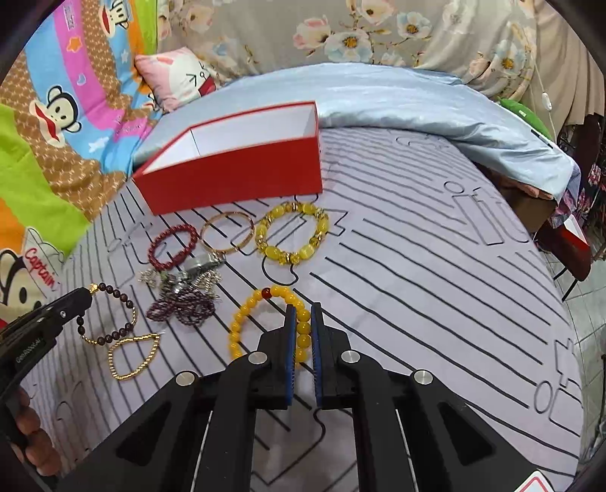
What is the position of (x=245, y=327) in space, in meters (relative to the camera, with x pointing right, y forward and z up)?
(-0.041, 0.158, -0.052)

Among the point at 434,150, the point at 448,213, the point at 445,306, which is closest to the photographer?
the point at 445,306

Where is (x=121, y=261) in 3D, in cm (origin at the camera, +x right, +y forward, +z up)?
(-22.2, 22.2, -0.8)

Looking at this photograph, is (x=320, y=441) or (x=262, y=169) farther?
(x=262, y=169)

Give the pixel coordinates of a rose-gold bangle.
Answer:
[227, 231]

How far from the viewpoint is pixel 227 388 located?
0.057 metres

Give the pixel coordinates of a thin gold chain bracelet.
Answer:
(132, 354)

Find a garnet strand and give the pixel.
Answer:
[181, 307]

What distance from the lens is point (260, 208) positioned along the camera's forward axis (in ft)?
0.797

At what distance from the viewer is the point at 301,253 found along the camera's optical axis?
7.45 inches

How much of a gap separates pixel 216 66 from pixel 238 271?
4.031 feet

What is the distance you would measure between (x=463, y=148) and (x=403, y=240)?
1.141 ft

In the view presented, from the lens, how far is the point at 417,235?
0.626 ft

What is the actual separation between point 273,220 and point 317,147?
83mm

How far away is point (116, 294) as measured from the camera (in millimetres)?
175

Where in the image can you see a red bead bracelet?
[172,246]

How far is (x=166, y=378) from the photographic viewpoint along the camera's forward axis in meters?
0.134

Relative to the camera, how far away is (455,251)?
172 millimetres

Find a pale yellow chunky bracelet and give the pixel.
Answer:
(291, 233)

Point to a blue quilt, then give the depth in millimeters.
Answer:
(398, 98), 433 millimeters

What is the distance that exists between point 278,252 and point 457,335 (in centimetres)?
15.2

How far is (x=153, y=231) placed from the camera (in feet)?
0.817

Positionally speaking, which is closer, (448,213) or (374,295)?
(374,295)
